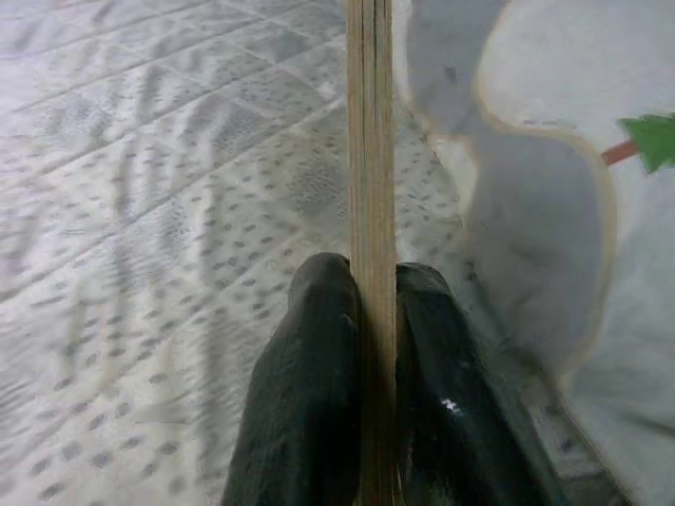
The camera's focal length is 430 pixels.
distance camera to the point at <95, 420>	23.6 cm
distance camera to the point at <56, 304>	27.9 cm
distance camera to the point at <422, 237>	36.1 cm
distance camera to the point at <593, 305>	23.0 cm
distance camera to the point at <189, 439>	23.3 cm
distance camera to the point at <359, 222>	8.2 cm
